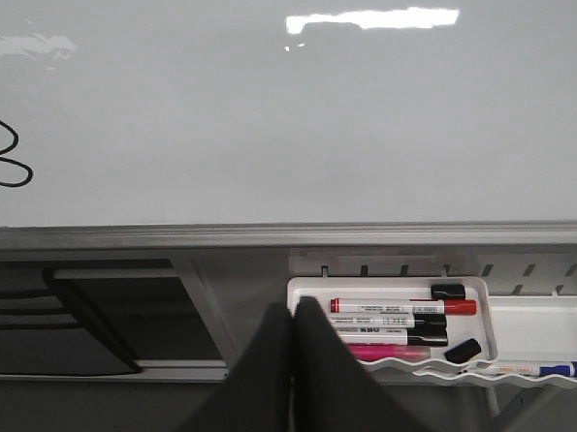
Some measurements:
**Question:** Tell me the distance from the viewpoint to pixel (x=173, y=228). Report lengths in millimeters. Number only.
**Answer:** 377

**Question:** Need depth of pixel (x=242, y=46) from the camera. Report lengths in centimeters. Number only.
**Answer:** 32

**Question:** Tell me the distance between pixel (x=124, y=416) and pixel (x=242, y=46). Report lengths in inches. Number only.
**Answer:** 43

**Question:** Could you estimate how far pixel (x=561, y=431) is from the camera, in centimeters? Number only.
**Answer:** 105

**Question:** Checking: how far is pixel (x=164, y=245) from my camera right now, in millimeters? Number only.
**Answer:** 379

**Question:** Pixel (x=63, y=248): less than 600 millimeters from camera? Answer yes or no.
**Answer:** Yes.

